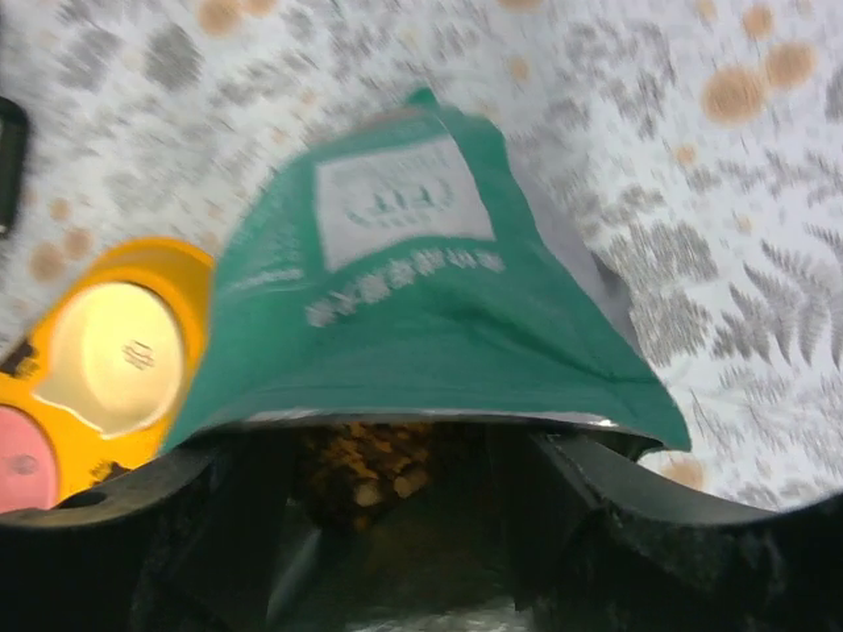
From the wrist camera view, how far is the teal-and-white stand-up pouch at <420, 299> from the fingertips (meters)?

about 0.026 m

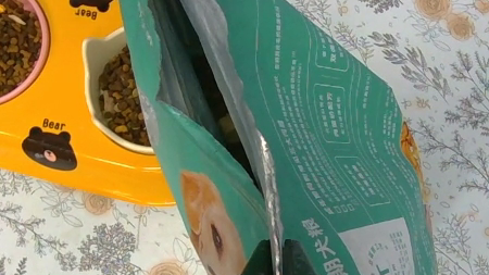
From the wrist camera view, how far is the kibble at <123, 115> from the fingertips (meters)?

about 0.335 m

